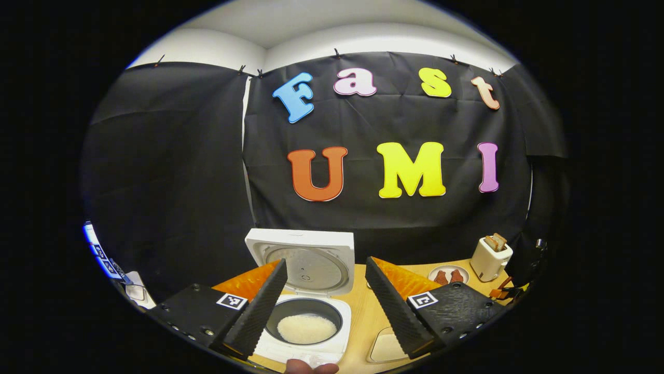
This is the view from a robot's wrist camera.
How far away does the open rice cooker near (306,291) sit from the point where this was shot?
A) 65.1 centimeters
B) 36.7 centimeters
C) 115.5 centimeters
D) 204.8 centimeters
B) 36.7 centimeters
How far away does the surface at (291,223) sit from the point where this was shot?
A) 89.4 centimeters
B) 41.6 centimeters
A) 89.4 centimeters
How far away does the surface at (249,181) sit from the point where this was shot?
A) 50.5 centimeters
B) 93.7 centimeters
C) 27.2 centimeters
B) 93.7 centimeters
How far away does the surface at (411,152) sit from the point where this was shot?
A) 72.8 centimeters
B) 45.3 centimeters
A) 72.8 centimeters
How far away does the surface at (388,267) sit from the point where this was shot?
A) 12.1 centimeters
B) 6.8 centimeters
A) 12.1 centimeters
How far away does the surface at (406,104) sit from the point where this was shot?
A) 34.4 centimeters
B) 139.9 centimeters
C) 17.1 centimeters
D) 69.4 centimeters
D) 69.4 centimeters
